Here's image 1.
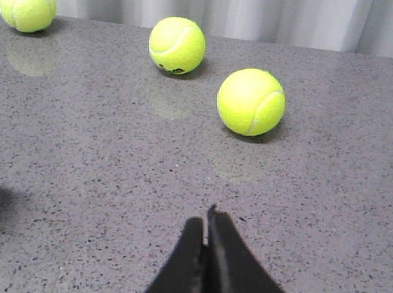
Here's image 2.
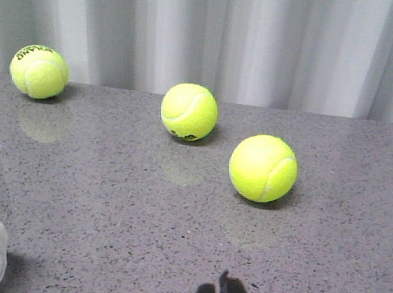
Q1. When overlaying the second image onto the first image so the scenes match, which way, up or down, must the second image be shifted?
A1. up

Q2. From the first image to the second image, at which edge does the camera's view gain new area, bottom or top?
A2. top

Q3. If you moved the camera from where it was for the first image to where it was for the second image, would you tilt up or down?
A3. up

